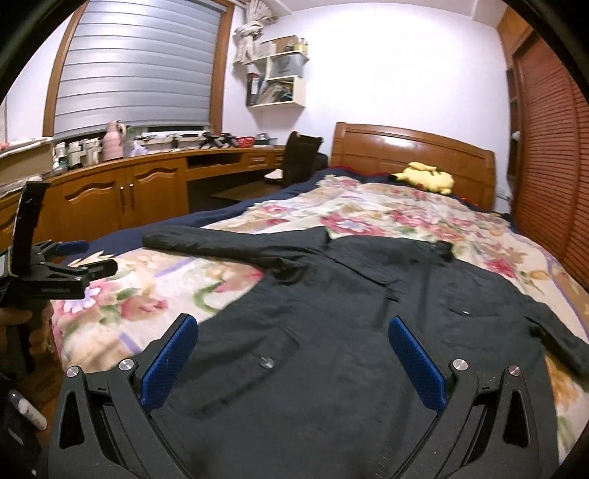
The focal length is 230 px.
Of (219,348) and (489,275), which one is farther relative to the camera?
(489,275)

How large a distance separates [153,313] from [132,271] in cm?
12.8

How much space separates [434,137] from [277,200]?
1.439 m

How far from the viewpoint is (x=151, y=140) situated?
1.142m

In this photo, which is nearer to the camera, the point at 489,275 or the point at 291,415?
the point at 291,415

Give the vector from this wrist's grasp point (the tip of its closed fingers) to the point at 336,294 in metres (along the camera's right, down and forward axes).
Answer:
(0.052, 0.025, 0.152)

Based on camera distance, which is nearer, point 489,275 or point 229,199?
point 489,275

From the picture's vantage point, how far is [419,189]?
130.6 cm

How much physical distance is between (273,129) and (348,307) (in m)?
2.186

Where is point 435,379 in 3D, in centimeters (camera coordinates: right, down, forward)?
(4.9, 4.6, 5.8)

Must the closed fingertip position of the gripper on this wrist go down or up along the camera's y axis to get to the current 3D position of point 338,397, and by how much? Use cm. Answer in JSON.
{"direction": "down", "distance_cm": 7.8}

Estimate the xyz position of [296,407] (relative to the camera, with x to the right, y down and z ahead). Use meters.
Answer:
(0.002, 0.116, 0.136)

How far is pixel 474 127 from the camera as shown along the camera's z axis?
1214 millimetres

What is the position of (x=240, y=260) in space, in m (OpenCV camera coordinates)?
(-0.084, 0.023, 0.360)

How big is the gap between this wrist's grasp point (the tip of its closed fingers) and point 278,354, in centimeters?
8.4

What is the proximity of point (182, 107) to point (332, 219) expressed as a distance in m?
1.493

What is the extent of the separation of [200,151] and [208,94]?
0.774 metres

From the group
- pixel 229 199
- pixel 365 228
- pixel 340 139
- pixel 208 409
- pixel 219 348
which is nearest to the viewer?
pixel 208 409

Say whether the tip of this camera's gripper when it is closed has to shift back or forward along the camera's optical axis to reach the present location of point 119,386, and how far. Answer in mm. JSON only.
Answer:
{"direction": "back", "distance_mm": 84}

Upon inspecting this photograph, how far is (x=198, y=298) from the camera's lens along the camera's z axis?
0.264m

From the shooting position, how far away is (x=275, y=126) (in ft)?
6.686

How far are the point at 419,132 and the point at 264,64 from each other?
152.2 centimetres

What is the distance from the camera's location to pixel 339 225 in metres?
0.598

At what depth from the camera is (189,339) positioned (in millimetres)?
91

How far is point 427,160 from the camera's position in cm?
144.5

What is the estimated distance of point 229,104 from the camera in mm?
1683

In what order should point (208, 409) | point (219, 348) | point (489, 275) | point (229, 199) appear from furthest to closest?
1. point (229, 199)
2. point (489, 275)
3. point (219, 348)
4. point (208, 409)
